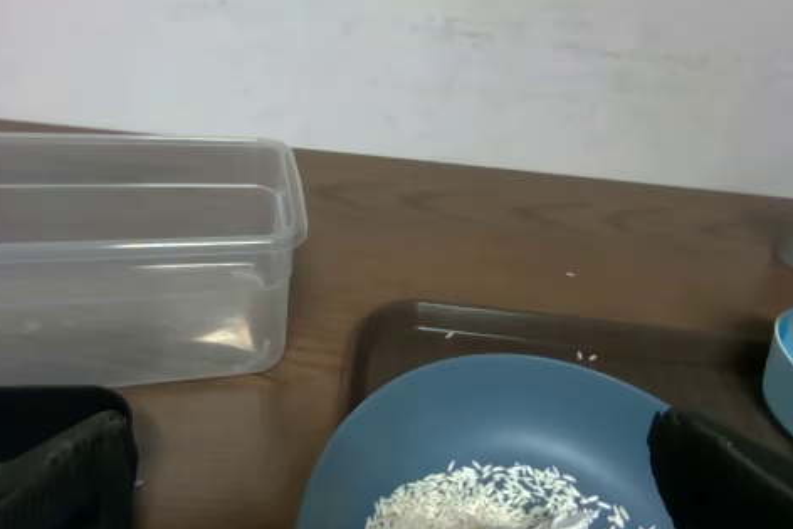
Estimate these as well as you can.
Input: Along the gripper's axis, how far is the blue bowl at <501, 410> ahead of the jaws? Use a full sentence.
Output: The along-axis distance from the fingertips to the blue bowl at <501, 410> works out to 16.0 centimeters.
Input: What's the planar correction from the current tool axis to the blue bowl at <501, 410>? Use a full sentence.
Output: Aligning the claw with the blue bowl at <501, 410> in gripper coordinates takes 5.9 centimeters to the right and 14.4 centimeters down.
